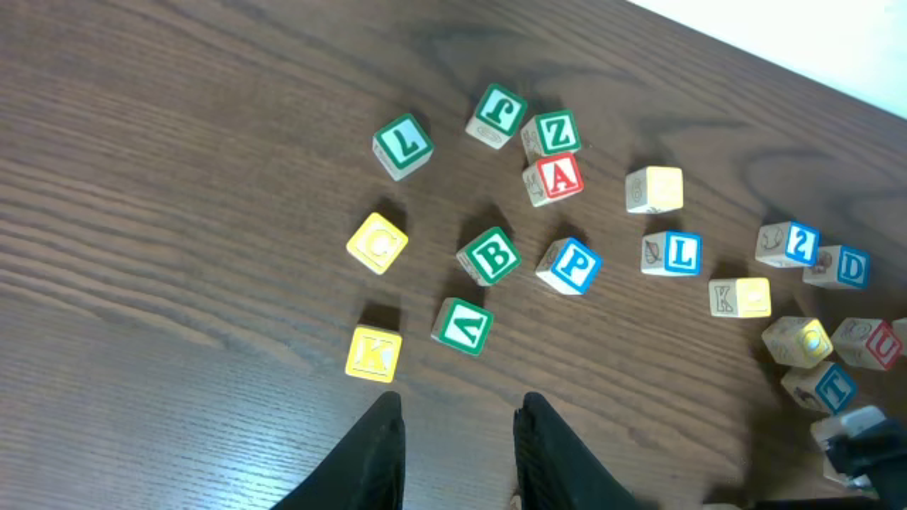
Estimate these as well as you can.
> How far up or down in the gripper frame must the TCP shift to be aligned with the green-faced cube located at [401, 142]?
up by 0.5 cm
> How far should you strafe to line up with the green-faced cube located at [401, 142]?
left by 3.7 cm
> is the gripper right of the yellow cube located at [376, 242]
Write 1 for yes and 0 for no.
1
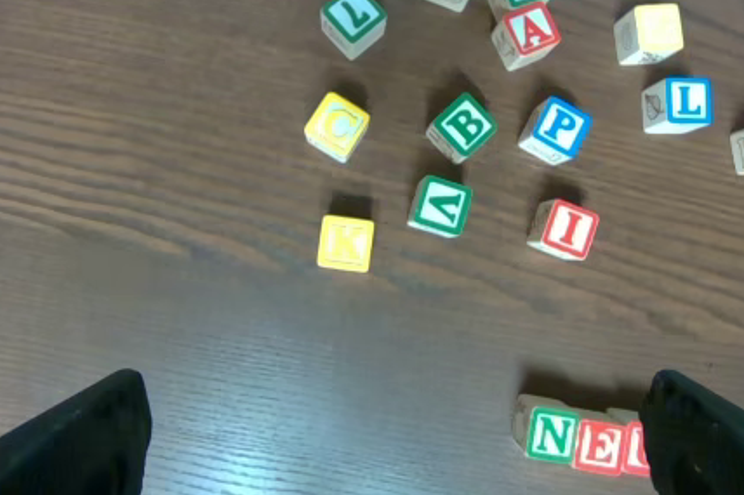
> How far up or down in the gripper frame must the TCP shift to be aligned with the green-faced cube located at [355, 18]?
up by 2.3 cm
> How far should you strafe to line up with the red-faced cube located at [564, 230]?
right by 10.5 cm
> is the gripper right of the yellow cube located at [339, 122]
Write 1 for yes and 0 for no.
1
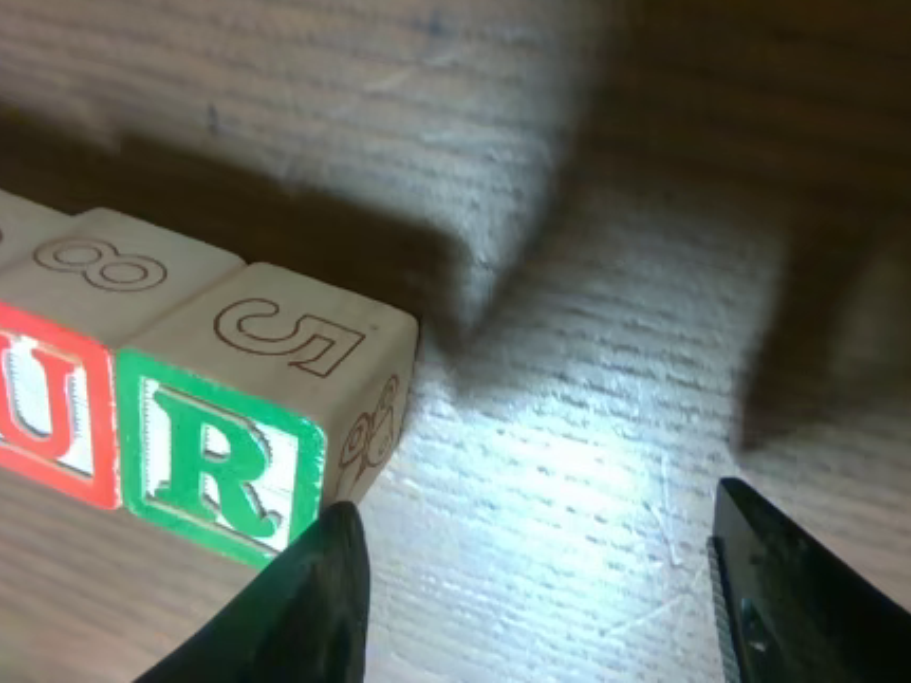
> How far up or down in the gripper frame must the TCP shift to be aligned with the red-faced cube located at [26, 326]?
up by 3.3 cm
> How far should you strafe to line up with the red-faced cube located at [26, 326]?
left by 6.1 cm
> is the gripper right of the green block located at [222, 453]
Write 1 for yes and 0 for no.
1
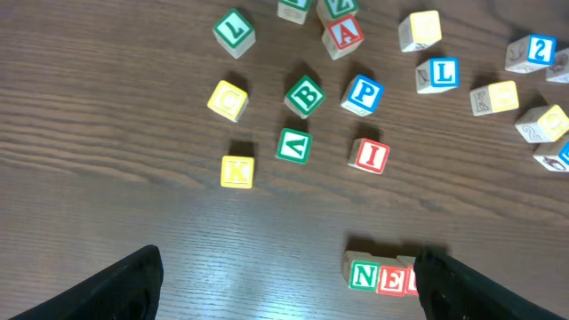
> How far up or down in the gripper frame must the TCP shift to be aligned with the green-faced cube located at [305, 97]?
up by 0.2 cm
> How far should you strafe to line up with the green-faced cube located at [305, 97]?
right by 1.9 cm
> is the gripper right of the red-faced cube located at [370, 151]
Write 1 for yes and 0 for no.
0
